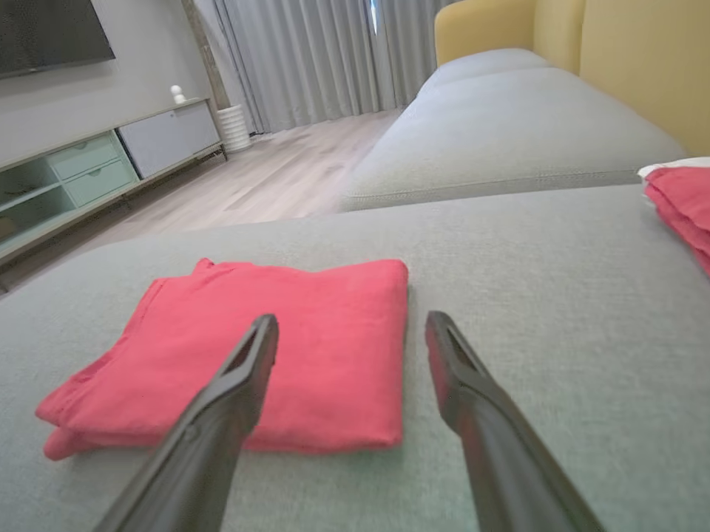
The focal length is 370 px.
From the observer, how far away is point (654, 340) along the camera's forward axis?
0.626ft

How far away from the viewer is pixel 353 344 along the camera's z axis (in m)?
0.191

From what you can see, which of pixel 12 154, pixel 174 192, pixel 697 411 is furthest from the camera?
pixel 174 192

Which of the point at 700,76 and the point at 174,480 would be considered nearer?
the point at 174,480

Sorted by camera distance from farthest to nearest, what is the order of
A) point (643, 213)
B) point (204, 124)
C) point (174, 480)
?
point (204, 124)
point (643, 213)
point (174, 480)

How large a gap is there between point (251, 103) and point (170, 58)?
98.6 cm

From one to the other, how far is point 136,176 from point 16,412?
2377 millimetres

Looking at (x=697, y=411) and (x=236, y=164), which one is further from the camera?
(x=236, y=164)

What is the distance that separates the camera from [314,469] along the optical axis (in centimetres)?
17.1

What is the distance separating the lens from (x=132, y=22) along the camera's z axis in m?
2.665

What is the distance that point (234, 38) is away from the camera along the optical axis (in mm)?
3629

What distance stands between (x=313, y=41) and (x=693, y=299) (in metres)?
3.905

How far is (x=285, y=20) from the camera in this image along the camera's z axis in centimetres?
344.1

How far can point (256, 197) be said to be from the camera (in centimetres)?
198.6

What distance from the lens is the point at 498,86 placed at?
42.44 inches

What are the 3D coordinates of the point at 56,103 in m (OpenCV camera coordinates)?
(-1.769, -0.966, 2.134)

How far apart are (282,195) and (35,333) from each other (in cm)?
161.7

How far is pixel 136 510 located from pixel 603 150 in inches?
25.82

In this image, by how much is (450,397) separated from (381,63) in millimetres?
3801

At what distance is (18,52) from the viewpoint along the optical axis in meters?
1.881

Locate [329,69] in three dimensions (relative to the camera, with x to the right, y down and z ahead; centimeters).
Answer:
(-24.2, -184.2, 354.4)

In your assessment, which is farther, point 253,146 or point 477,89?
point 253,146

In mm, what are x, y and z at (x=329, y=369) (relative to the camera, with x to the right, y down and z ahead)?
(-13, 52, 178)
